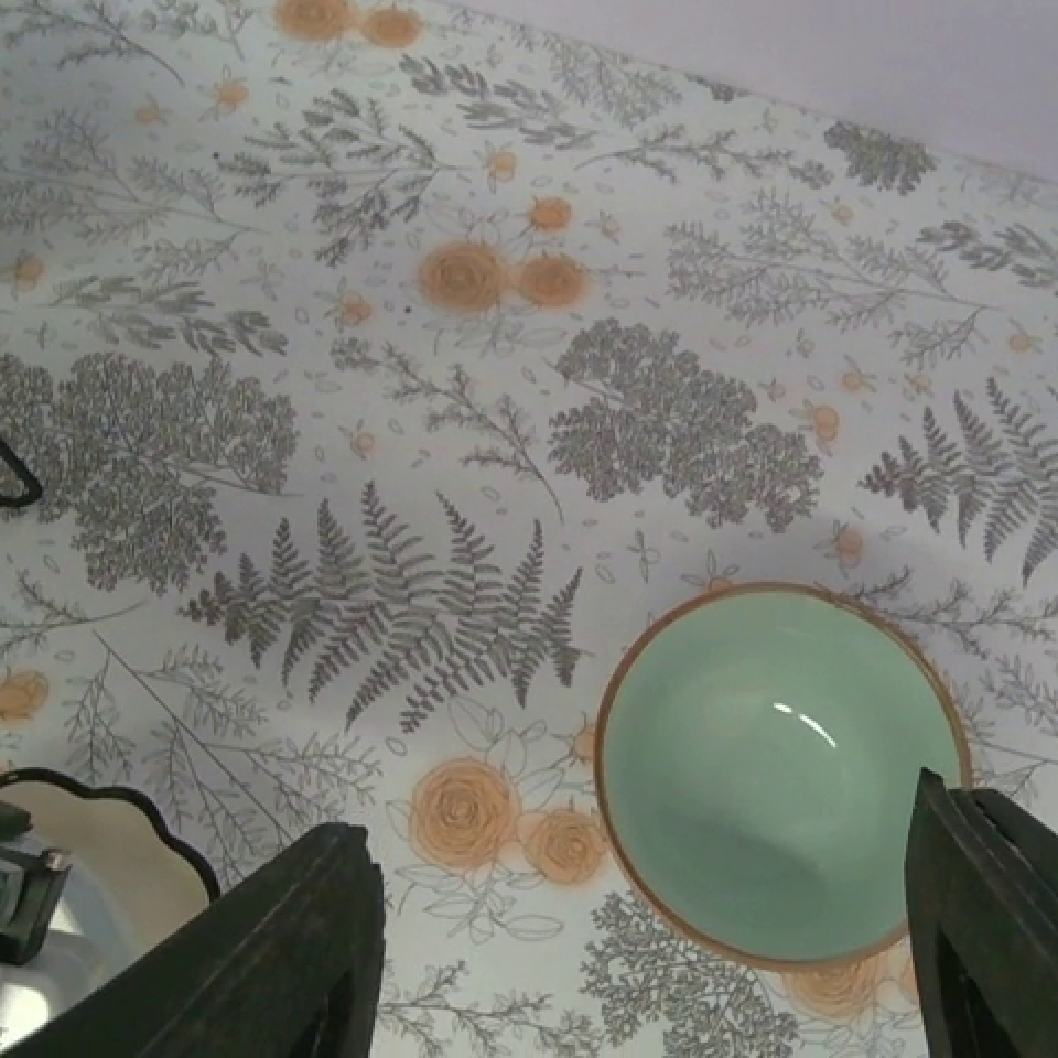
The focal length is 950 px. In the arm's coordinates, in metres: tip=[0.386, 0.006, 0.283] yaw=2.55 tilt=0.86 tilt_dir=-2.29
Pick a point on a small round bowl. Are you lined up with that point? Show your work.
Small round bowl: pixel (776, 717)
Going straight down, the gripper lands at: (548, 926)
Gap right in the picture: about 0.079 m
Gap up in the picture: about 0.070 m
Picture right, in the arm's axes = (cos(yaw), sin(yaw)) = (cos(2.55), sin(2.55)) = (-0.830, 0.558)
Picture up, in the arm's axes = (-sin(yaw), cos(yaw)) = (-0.558, -0.830)
Move = gap right * picture right + gap up * picture up = 0.079 * (-0.830, 0.558) + 0.070 * (-0.558, -0.830) = (-0.105, -0.014) m
Goal = tip + move = (0.386, 0.006) + (-0.105, -0.014) = (0.281, -0.008) m
Length of the move = sqrt((-0.105)^2 + (-0.014)^2) = 0.106 m
Lined up (within 0.02 m)? 0.106 >= 0.02, so no
